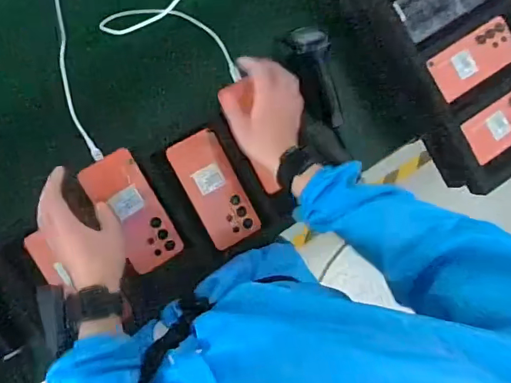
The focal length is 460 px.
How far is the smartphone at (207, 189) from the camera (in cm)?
68.1
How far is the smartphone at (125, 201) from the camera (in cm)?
66.1
